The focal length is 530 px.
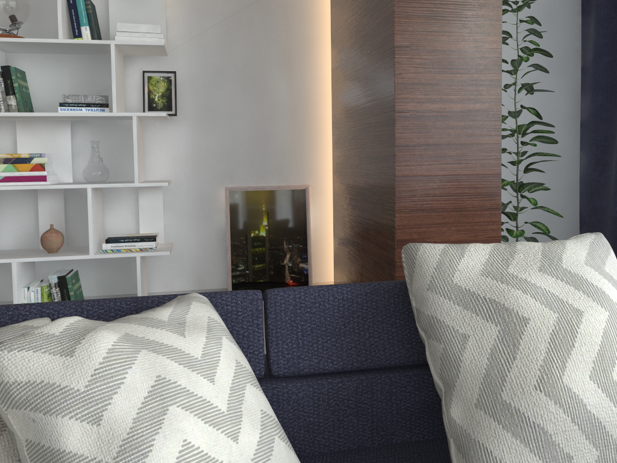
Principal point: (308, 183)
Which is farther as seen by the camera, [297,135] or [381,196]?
[297,135]

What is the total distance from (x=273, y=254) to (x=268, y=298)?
83.1 inches

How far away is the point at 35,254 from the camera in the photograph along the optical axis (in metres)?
2.72

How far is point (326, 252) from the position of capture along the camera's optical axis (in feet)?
10.6

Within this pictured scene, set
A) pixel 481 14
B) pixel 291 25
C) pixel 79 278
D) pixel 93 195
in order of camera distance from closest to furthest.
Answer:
pixel 481 14 < pixel 93 195 < pixel 79 278 < pixel 291 25

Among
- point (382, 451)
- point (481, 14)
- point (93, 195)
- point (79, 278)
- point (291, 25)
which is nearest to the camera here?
point (382, 451)

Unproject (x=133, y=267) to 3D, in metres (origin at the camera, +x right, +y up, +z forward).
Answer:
(-1.00, -0.48, 3.03)

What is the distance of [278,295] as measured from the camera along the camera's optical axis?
1.04m

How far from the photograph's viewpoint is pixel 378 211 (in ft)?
7.52

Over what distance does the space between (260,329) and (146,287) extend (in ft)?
7.07

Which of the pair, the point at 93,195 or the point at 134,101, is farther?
the point at 134,101

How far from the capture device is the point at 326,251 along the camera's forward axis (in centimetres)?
324

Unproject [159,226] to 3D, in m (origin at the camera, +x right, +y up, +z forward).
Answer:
(-0.84, -0.24, 3.01)

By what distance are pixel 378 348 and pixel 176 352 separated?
43cm

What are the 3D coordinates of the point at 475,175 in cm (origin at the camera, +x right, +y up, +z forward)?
(67, 4, 214)

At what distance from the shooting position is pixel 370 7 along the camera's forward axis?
233cm

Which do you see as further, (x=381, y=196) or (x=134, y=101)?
(x=134, y=101)

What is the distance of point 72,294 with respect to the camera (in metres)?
2.77

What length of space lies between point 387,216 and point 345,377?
1198 mm

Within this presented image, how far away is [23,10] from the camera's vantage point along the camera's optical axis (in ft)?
8.62

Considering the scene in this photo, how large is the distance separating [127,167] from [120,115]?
410 millimetres

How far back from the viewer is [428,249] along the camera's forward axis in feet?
3.39

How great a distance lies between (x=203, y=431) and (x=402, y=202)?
148 cm
